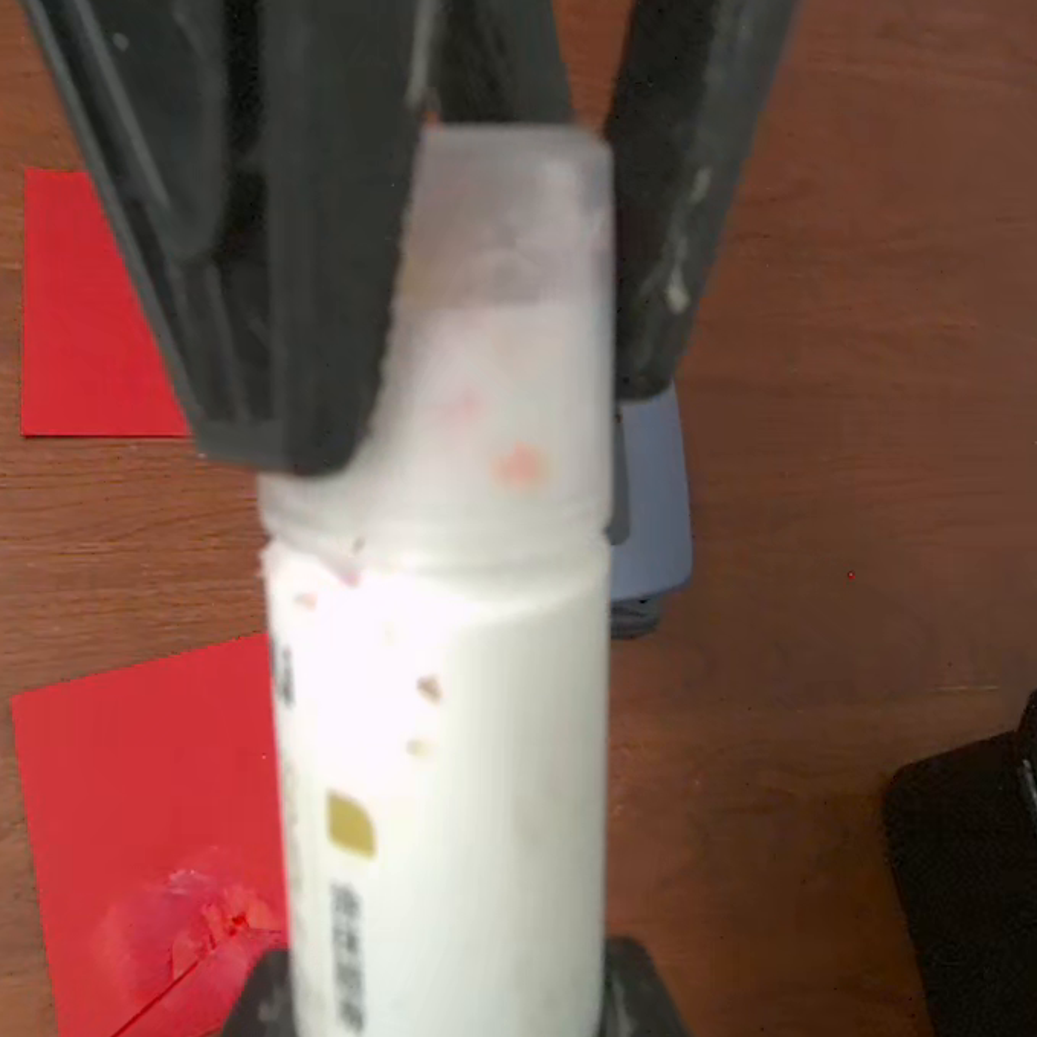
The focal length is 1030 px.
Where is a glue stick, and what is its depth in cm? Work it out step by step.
Position in the image: (442, 796)
Endpoints: (277, 739), (607, 739)
Size in the image = 607 − 277 = 330 px
True size ≈ 2.2 cm
Depth = focal length × true size ÷ size in the image = 1030 × 2.2 ÷ 330 = 6.9 cm
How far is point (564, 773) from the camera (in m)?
0.07
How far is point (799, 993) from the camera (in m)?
0.37
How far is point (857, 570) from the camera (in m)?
0.45
